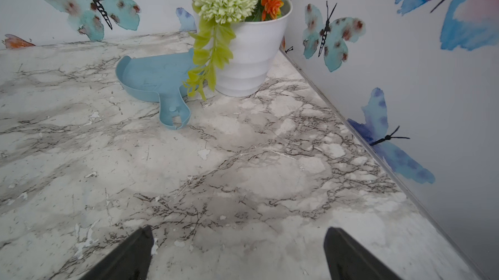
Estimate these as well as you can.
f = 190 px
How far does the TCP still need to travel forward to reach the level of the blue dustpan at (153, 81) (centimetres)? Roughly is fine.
approximately 25 centimetres
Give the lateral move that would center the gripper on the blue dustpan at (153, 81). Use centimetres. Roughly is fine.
13 centimetres left
